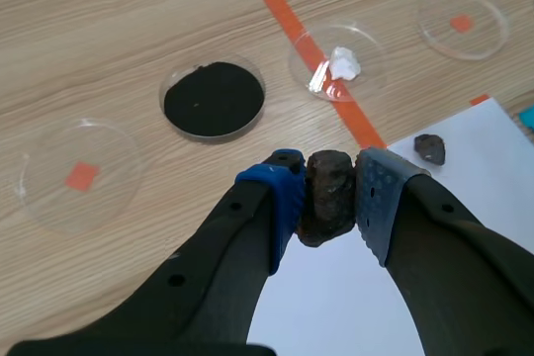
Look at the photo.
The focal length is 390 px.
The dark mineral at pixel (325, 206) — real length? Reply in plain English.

I make the dark mineral at pixel (325, 206) about 1.3 inches.

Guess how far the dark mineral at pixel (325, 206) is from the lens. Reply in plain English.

5.2 inches, roughly.

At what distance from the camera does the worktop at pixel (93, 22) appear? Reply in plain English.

The camera is 14.1 inches from the worktop at pixel (93, 22).

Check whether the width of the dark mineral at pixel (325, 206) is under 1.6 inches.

Yes.

